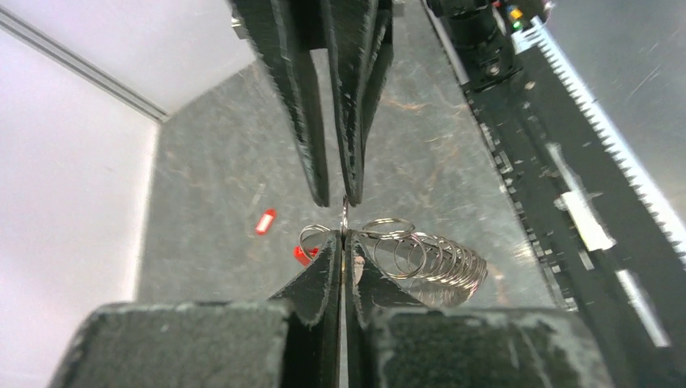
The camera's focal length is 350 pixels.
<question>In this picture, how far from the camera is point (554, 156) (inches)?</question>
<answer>16.3 inches, roughly.</answer>
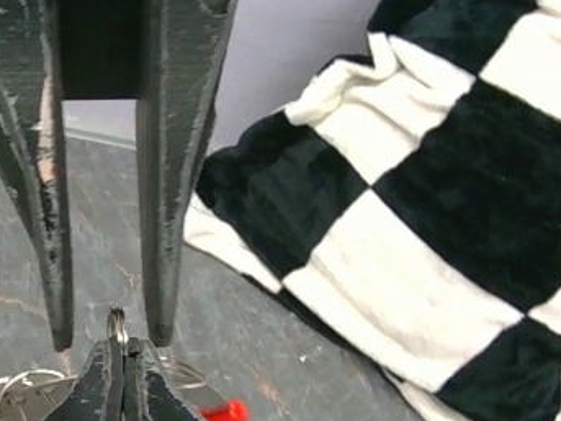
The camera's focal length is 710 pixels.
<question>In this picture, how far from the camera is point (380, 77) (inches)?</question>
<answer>25.4 inches, roughly.</answer>
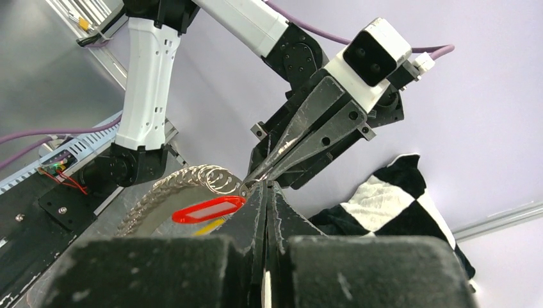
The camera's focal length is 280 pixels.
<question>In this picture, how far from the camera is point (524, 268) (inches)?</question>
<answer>27.5 inches, roughly.</answer>
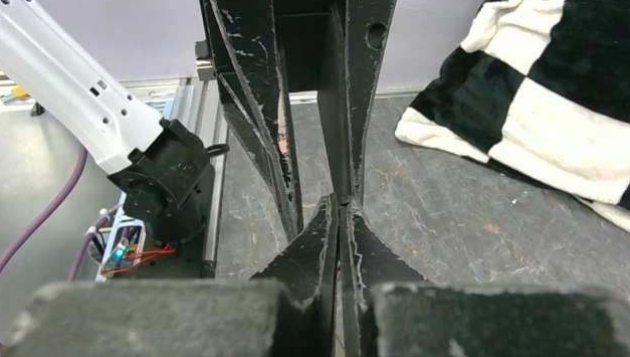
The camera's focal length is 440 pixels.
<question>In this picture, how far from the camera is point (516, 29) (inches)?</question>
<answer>20.5 inches, roughly.</answer>
